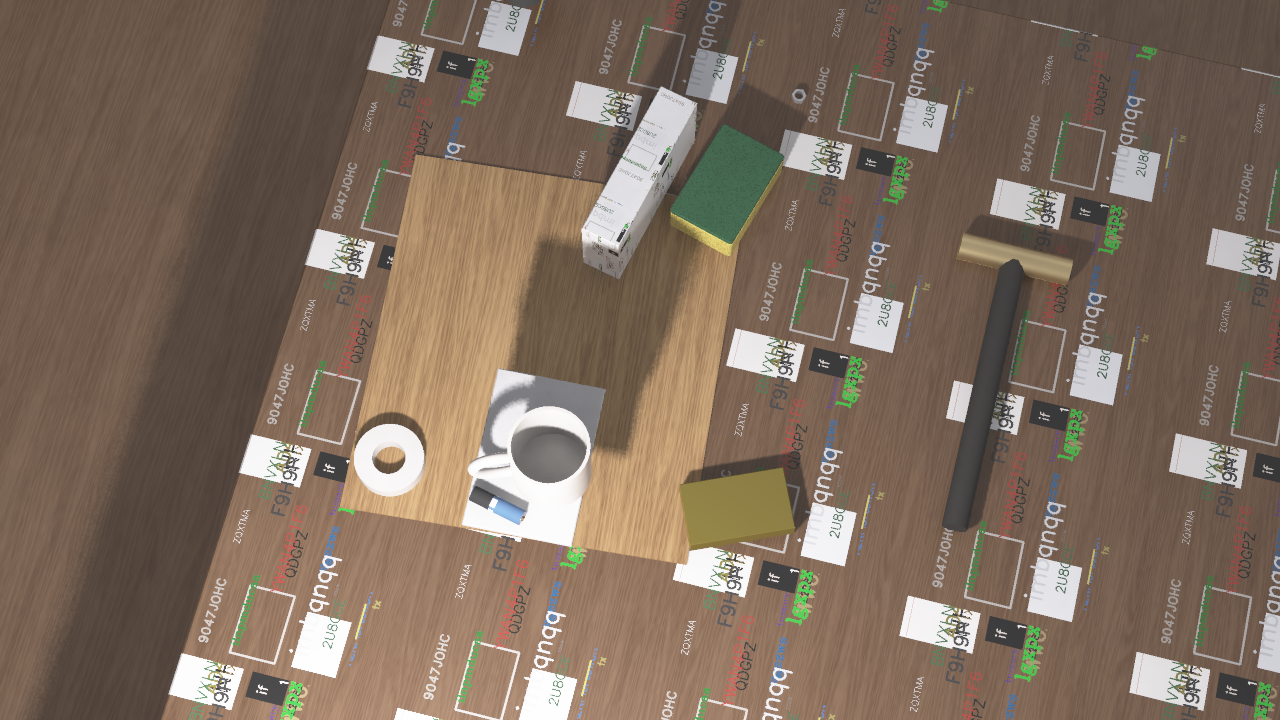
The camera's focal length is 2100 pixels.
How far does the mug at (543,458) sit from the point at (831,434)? Roughly 0.32 metres
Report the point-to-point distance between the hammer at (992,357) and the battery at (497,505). Roughly 0.52 metres
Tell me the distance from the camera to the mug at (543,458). Roughly 1.86 metres
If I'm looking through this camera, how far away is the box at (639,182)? Roughly 2.01 metres
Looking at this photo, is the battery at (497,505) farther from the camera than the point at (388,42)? Nope
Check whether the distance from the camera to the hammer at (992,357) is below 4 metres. Yep
